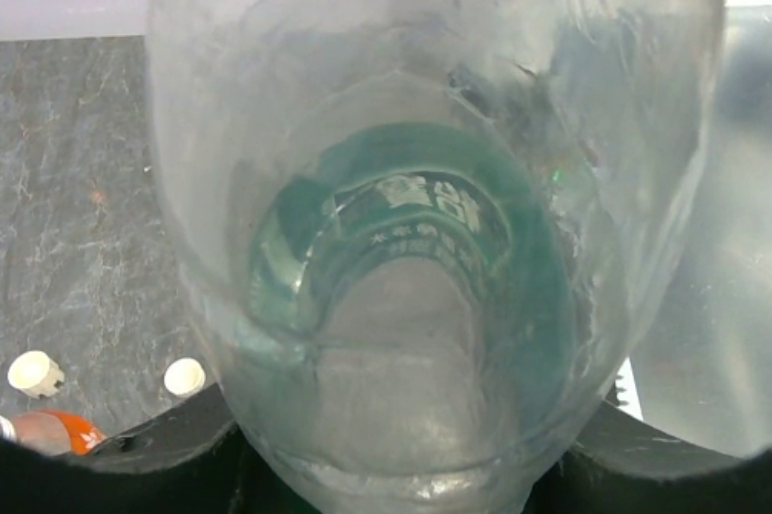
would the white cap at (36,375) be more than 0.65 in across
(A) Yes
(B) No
(A)
